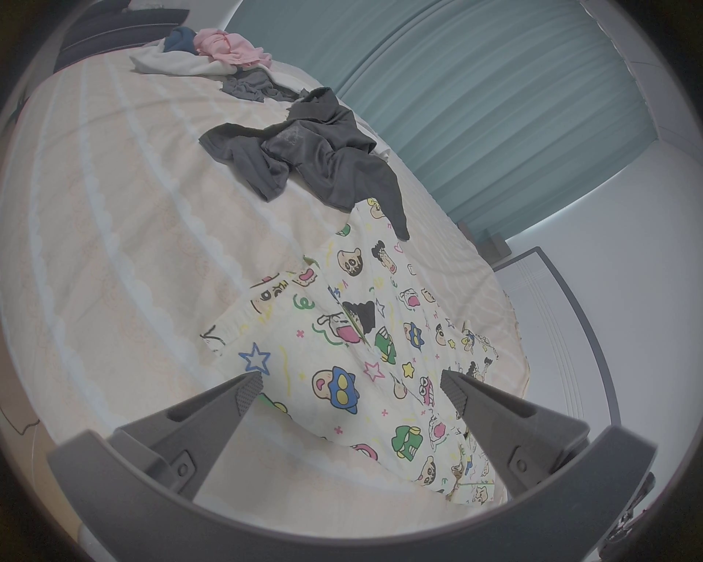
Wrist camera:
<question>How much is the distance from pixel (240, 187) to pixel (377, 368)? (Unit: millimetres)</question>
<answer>260 millimetres</answer>
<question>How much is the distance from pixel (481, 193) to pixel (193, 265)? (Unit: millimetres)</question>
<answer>1718 millimetres</answer>
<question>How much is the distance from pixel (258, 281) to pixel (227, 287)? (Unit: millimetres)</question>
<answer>29 millimetres</answer>
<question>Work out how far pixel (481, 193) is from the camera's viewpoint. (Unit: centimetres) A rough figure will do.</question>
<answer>121 centimetres</answer>
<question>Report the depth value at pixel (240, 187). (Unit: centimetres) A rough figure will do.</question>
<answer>20 centimetres</answer>
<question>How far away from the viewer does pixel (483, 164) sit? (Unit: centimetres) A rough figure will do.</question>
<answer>104 centimetres</answer>
